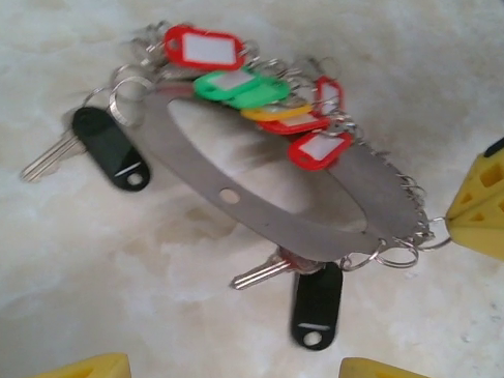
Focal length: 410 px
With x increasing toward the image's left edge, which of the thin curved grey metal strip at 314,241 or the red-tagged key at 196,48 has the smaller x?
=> the thin curved grey metal strip
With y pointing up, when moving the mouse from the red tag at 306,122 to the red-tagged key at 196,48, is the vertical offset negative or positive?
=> positive
